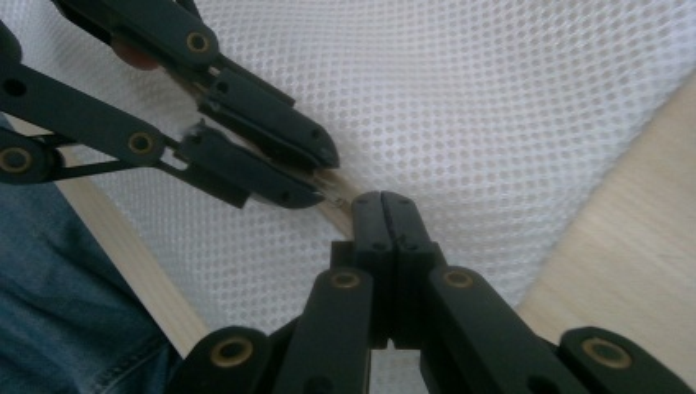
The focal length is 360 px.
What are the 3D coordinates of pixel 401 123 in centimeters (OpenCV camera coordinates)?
(2.0, -2.7, 13.2)

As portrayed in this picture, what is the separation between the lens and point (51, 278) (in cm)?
22.5

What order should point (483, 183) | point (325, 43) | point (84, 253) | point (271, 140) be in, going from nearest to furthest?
point (271, 140), point (483, 183), point (325, 43), point (84, 253)

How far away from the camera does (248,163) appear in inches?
3.69

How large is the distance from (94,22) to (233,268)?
3.49 inches

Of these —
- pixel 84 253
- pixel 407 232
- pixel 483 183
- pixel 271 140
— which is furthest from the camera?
pixel 84 253

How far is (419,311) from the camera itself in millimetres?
69

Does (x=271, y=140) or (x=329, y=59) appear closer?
(x=271, y=140)

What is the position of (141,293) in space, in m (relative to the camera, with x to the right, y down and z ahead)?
(-0.090, 0.042, 0.155)

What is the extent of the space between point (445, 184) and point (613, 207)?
53mm

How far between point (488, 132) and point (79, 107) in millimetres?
119

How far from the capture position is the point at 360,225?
7.9 cm

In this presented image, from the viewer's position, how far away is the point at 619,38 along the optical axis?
0.389 feet

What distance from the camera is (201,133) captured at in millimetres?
88

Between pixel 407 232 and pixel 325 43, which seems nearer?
pixel 407 232

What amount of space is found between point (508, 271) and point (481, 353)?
0.259 ft

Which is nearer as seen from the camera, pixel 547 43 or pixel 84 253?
pixel 547 43

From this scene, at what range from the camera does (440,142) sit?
12.9 centimetres

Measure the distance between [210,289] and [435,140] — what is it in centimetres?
10.4

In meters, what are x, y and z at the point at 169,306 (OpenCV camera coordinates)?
(-0.075, 0.046, 0.150)

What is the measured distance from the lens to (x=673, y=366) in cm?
10.5

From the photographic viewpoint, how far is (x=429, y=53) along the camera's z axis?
13.9 centimetres

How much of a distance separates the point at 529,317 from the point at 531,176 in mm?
47
